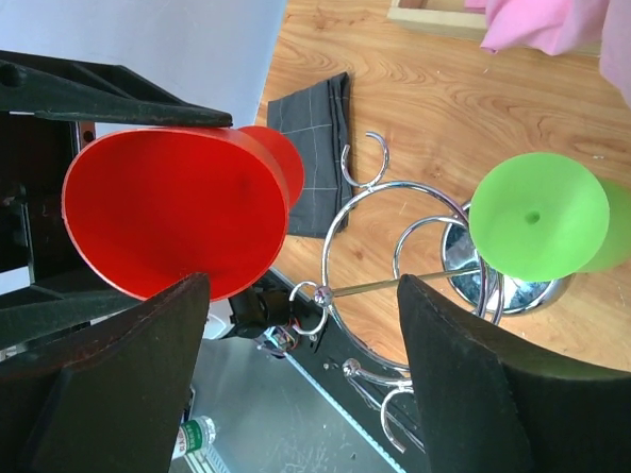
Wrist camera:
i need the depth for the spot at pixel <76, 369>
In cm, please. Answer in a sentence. The z-distance from the camera to the spot at pixel <76, 369> is 6.8 centimetres.
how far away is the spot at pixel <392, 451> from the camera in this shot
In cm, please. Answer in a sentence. The picture puts the spot at pixel <392, 451> at a depth of 59.4 centimetres.
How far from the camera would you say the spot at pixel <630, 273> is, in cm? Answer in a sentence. The range from the camera to the spot at pixel <630, 273> is 39.8 centimetres.
